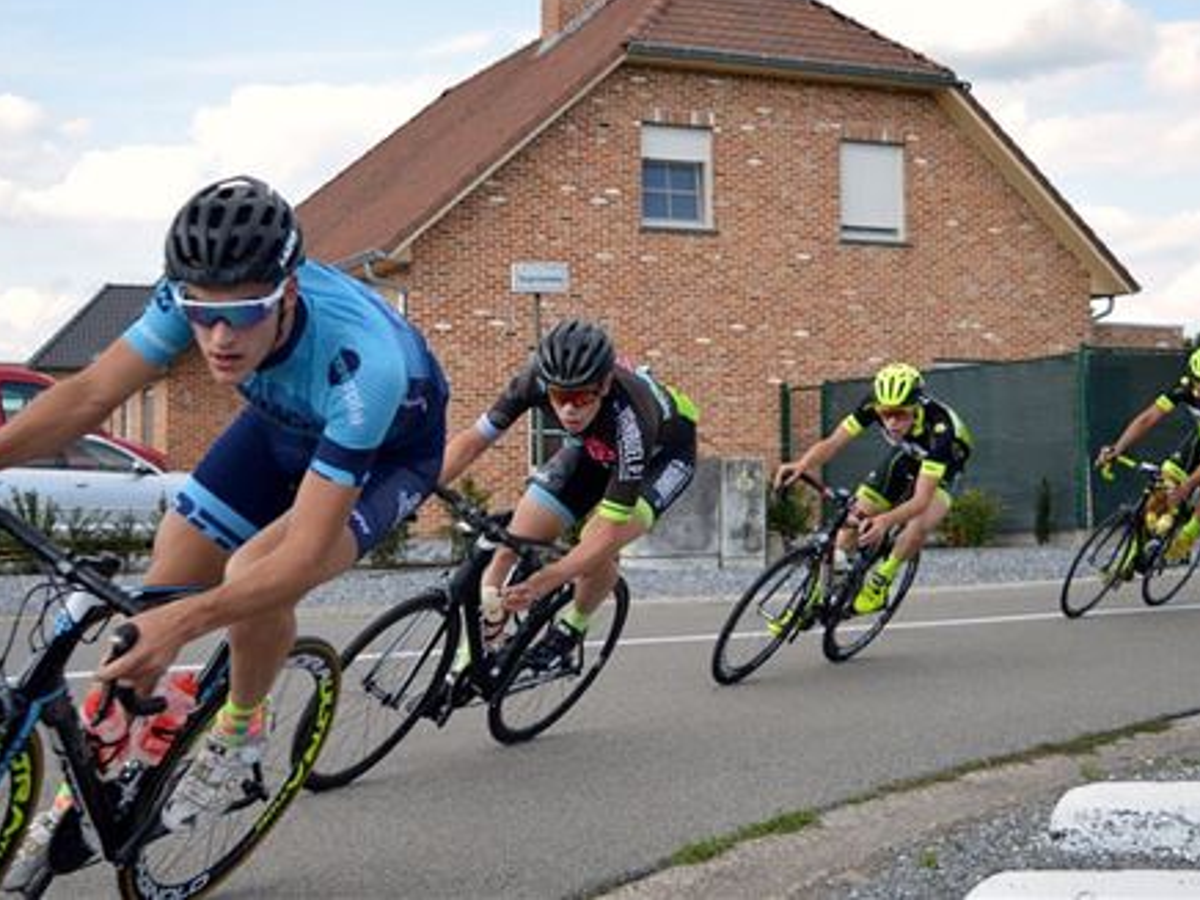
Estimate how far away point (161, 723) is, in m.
4.504
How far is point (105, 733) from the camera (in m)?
4.312
